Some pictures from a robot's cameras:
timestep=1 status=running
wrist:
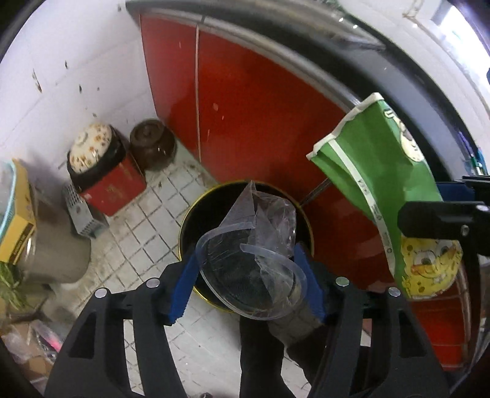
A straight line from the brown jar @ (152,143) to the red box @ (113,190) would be 25 centimetres long.
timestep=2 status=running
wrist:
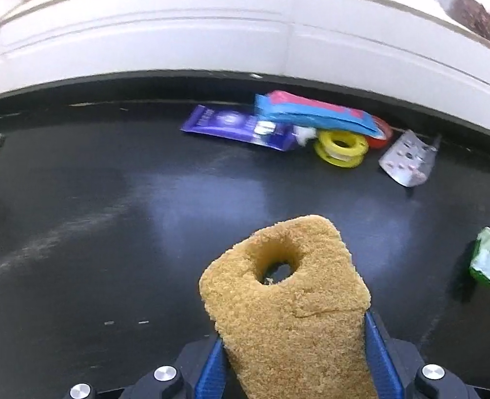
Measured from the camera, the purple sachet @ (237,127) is 33 centimetres away.
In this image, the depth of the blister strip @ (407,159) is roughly 33 centimetres.
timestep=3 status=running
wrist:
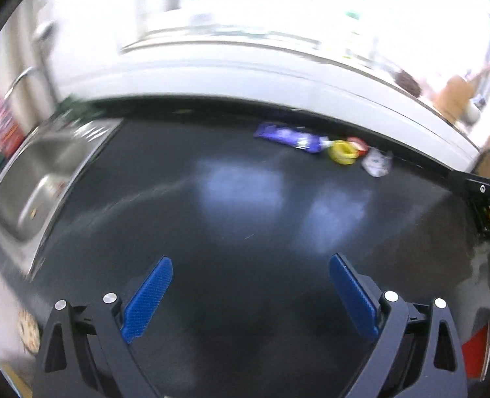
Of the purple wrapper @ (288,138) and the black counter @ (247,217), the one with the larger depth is the purple wrapper.
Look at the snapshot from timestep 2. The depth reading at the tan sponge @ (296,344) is 9 centimetres.
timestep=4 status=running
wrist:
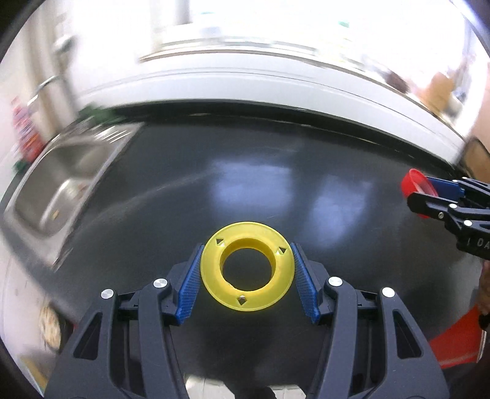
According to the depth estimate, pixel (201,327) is 17 centimetres from the camera.
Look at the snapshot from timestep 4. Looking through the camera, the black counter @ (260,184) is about 30 centimetres away.
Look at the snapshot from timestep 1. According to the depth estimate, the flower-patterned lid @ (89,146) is 48 centimetres from the camera.
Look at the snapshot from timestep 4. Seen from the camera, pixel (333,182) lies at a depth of 32 centimetres.
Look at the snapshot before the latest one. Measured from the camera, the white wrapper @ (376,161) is 39 centimetres away.
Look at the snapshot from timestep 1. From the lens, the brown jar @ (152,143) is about 69 centimetres away.
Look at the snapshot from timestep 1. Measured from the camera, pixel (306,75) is 20 centimetres away.
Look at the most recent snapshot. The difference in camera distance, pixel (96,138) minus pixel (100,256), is 18 centimetres.
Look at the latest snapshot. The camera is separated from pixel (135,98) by 41 centimetres.
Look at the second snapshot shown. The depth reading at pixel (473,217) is 29 centimetres.
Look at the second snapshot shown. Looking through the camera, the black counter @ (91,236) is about 26 centimetres away.
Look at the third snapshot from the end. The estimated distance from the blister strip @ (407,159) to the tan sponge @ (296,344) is 31 centimetres.
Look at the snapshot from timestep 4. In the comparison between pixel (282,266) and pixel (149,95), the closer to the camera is pixel (282,266).
